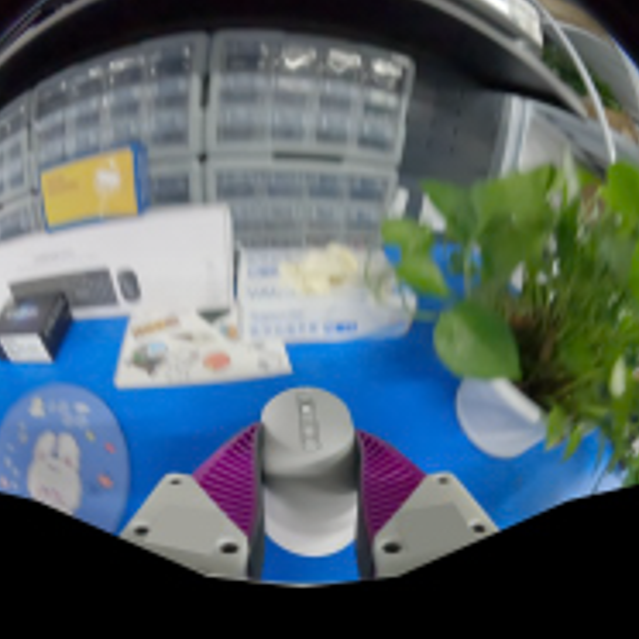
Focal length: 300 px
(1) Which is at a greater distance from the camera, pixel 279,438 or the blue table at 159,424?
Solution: That would be the blue table at 159,424.
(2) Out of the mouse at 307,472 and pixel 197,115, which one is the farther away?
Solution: Pixel 197,115 lies farther out.
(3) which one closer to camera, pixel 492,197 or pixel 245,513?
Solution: Pixel 245,513 is closer.
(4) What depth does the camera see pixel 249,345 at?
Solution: Its depth is about 35.6 cm.
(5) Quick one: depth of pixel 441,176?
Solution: Depth: 58.2 cm.
